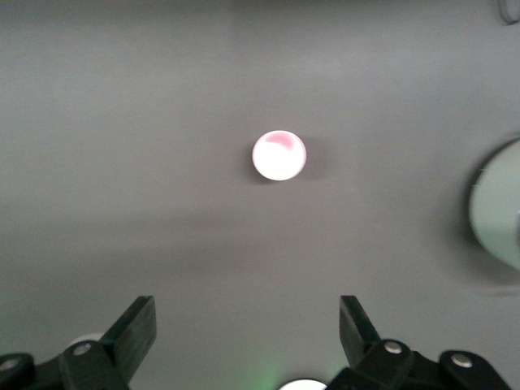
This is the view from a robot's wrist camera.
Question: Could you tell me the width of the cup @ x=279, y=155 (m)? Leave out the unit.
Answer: 0.092

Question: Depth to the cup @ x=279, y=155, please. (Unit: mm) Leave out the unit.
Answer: 547

